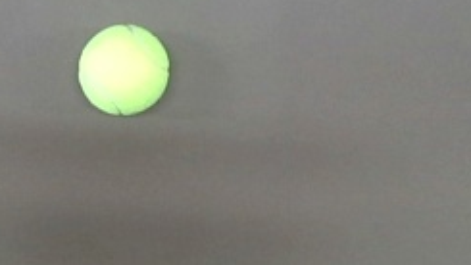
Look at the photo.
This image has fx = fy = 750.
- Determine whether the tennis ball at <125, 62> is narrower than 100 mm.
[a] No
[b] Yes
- b
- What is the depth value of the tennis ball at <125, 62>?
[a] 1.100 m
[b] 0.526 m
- b
